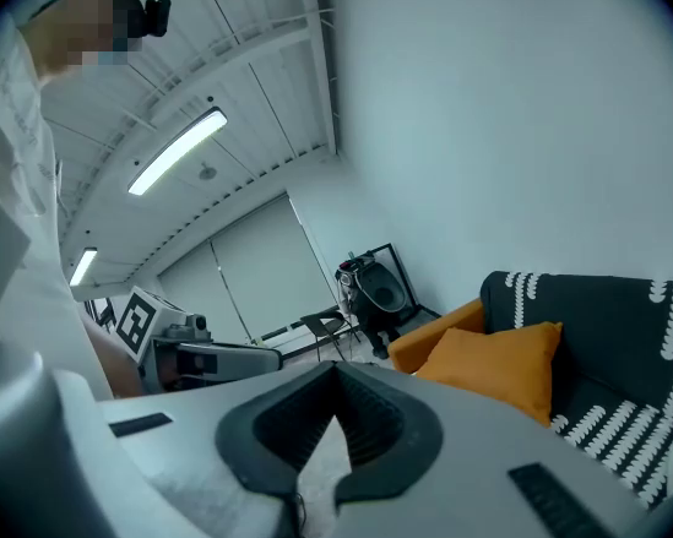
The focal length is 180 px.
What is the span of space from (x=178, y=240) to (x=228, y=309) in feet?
5.01

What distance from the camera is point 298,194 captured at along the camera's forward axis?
8.653 ft

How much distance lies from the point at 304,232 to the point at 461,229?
2192mm

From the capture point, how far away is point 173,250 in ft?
8.81

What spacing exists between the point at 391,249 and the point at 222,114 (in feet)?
7.38

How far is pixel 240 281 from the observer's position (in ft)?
9.23

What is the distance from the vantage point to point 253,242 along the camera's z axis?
2791 millimetres

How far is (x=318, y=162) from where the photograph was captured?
259.6 cm

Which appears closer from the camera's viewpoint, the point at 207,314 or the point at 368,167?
the point at 368,167

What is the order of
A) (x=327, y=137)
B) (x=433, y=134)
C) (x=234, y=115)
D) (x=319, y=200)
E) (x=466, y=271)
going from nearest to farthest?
(x=433, y=134)
(x=466, y=271)
(x=234, y=115)
(x=327, y=137)
(x=319, y=200)

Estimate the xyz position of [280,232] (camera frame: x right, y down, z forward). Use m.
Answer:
(-0.868, -0.564, 2.765)

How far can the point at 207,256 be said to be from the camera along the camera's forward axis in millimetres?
2839

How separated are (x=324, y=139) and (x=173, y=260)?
3371 millimetres

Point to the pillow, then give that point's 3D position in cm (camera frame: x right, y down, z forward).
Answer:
(498, 367), at (47.8, 29.3, 40.7)

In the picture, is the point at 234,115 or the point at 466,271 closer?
the point at 466,271

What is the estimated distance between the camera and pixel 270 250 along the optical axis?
109.29 inches

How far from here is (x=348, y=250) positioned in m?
2.60

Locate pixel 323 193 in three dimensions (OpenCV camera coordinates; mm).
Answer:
(-200, -1118, 2612)
